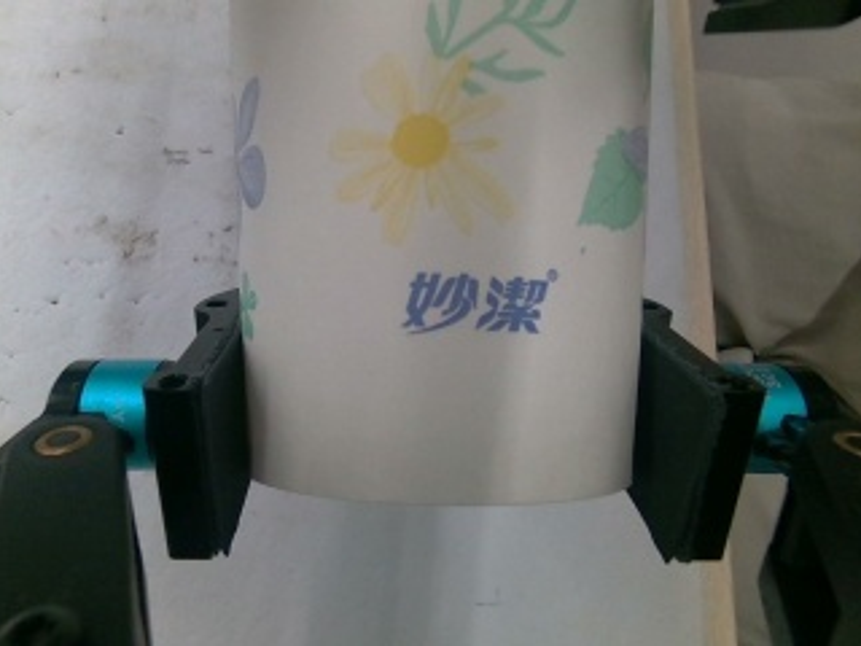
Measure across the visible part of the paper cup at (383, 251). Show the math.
Real size: about 4.6 cm
Opposite edges: (240, 251), (641, 251)
Size in the image = 641 - 240 = 401 px
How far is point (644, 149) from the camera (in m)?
0.07
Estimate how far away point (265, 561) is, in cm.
16.6
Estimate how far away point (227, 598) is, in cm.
16.4
